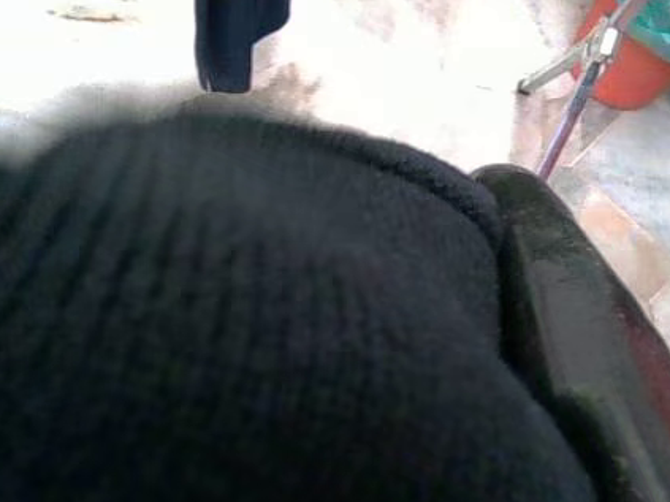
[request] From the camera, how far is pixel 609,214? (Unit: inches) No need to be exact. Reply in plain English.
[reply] I'd estimate 41 in.
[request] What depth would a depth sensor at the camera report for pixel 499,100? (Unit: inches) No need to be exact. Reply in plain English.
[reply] Its depth is about 43 in.
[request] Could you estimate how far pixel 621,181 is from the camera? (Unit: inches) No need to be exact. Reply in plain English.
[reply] 42 in from the camera.
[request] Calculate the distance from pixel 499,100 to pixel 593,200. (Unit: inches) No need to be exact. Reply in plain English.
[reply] It's about 9 in.
